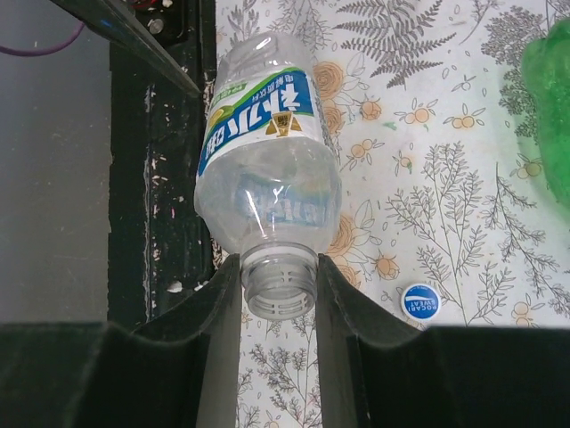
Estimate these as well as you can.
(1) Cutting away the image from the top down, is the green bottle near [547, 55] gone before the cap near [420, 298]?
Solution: Yes
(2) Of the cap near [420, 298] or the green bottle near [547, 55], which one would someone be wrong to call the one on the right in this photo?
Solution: The cap
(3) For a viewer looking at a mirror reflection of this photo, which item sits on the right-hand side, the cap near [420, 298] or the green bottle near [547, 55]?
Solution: The cap
